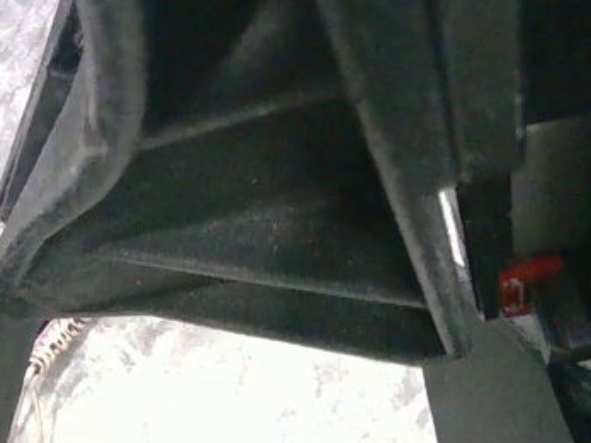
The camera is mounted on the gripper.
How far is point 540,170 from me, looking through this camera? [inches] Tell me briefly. The range from the camera to point 540,170 is 2.5 in.
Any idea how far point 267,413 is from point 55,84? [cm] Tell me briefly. The actual distance between point 267,413 and point 55,84 is close to 18.6 cm.
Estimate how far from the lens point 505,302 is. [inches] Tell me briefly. The distance from the camera to point 505,302 is 3.4 in.
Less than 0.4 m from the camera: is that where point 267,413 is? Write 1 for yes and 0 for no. 1
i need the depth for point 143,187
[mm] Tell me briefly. Along the camera's viewing axis, point 143,187 is 78 mm out.
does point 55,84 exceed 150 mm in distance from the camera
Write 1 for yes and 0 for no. 0
